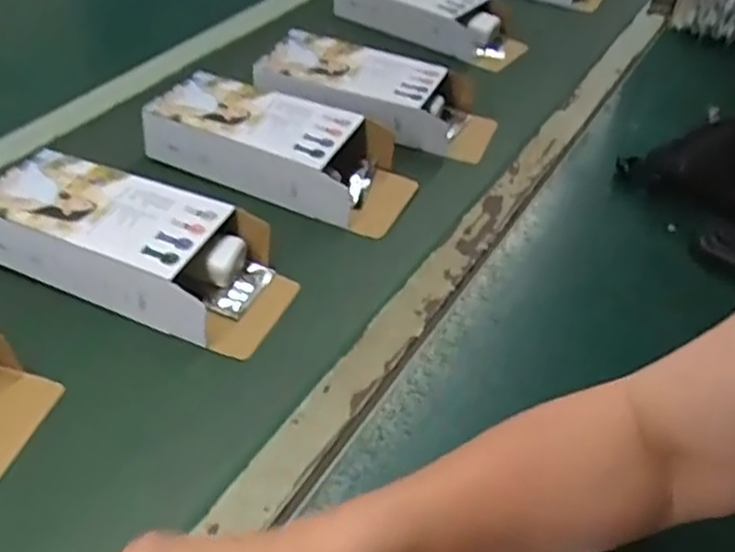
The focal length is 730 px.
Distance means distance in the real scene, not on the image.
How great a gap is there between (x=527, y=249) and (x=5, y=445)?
0.457m

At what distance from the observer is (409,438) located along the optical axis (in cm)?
51.1

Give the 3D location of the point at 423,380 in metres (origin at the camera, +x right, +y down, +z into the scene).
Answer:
(0.042, 0.078, 0.548)

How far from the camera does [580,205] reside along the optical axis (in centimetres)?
72.8

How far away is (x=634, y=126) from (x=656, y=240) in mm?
262

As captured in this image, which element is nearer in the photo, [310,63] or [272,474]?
[272,474]

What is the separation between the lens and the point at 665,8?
4.009 feet

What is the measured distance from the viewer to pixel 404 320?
59.2 centimetres

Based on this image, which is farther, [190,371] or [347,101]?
[347,101]

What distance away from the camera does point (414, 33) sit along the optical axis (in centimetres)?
102.3

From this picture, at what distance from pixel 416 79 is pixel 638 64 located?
0.483m

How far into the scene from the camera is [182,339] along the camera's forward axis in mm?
568

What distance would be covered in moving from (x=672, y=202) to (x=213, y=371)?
0.480 m

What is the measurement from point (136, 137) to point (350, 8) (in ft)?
1.391

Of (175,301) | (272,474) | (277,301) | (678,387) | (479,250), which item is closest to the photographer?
(678,387)

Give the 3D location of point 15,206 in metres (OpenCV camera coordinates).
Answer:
(-0.279, -0.055, 0.577)

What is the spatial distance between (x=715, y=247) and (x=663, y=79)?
508mm

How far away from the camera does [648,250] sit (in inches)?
27.45

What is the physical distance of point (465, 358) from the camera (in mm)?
575

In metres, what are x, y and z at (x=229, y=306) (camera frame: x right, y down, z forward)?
(-0.112, 0.025, 0.591)

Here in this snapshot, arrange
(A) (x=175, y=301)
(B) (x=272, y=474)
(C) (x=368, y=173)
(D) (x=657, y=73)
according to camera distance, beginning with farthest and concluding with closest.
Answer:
(D) (x=657, y=73) > (C) (x=368, y=173) > (A) (x=175, y=301) > (B) (x=272, y=474)

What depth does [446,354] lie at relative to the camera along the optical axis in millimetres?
572

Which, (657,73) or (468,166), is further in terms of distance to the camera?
(657,73)
